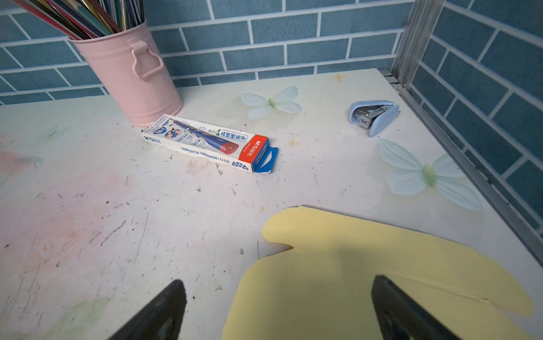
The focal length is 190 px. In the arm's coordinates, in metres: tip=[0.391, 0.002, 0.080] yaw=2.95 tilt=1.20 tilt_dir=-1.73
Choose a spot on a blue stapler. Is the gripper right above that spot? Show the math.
Blue stapler: at (372, 114)
Going straight down, the gripper lands at: (281, 313)
Offset right in the image ~ 0.129 m
Offset up in the image ~ 0.203 m
Image right, in the arm's axes = (cos(yaw), sin(yaw)) = (cos(2.95), sin(2.95)) = (-0.982, 0.190)
Image up, in the arm's axes = (-sin(yaw), cos(yaw)) = (-0.190, -0.982)
Move = offset right * image right + offset up * image up = 0.129 * (-0.982, 0.190) + 0.203 * (-0.190, -0.982) = (-0.165, -0.175) m
Goal = tip + move = (0.391, 0.002) + (-0.165, -0.175) = (0.226, -0.173) m
Distance to move = sqrt((-0.165)**2 + (-0.175)**2) = 0.241 m
Lined up (within 0.02 m)? 0.241 >= 0.02, so no
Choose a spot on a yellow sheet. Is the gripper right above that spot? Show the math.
Yellow sheet: at (302, 295)
Going straight down, the gripper lands at: (281, 313)
Offset right in the image ~ 0.016 m
Offset up in the image ~ 0.010 m
Image right, in the arm's axes = (cos(yaw), sin(yaw)) = (cos(2.95), sin(2.95)) = (-0.982, 0.190)
Image up, in the arm's axes = (-sin(yaw), cos(yaw)) = (-0.190, -0.982)
Move = offset right * image right + offset up * image up = 0.016 * (-0.982, 0.190) + 0.010 * (-0.190, -0.982) = (-0.018, -0.007) m
Goal = tip + move = (0.391, 0.002) + (-0.018, -0.007) = (0.373, -0.005) m
Distance to move = sqrt((-0.018)**2 + (-0.007)**2) = 0.019 m
Lined up (within 0.02 m)? 0.019 < 0.02, so yes
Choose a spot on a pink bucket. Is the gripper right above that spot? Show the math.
Pink bucket: at (121, 55)
Going straight down, the gripper lands at: (281, 313)
Offset right in the image ~ -0.192 m
Offset up in the image ~ 0.248 m
Image right, in the arm's axes = (cos(yaw), sin(yaw)) = (cos(2.95), sin(2.95)) = (-0.982, 0.190)
Image up, in the arm's axes = (-sin(yaw), cos(yaw)) = (-0.190, -0.982)
Move = offset right * image right + offset up * image up = -0.192 * (-0.982, 0.190) + 0.248 * (-0.190, -0.982) = (0.141, -0.280) m
Goal = tip + move = (0.391, 0.002) + (0.141, -0.280) = (0.532, -0.278) m
Distance to move = sqrt(0.141**2 + (-0.280)**2) = 0.313 m
Lined up (within 0.02 m)? 0.313 >= 0.02, so no
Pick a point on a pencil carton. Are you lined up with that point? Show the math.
Pencil carton: at (227, 145)
Going straight down, the gripper lands at: (281, 313)
Offset right in the image ~ -0.064 m
Offset up in the image ~ 0.169 m
Image right, in the arm's axes = (cos(yaw), sin(yaw)) = (cos(2.95), sin(2.95)) = (-0.982, 0.190)
Image up, in the arm's axes = (-sin(yaw), cos(yaw)) = (-0.190, -0.982)
Move = offset right * image right + offset up * image up = -0.064 * (-0.982, 0.190) + 0.169 * (-0.190, -0.982) = (0.031, -0.178) m
Goal = tip + move = (0.391, 0.002) + (0.031, -0.178) = (0.422, -0.176) m
Distance to move = sqrt(0.031**2 + (-0.178)**2) = 0.181 m
Lined up (within 0.02 m)? 0.181 >= 0.02, so no
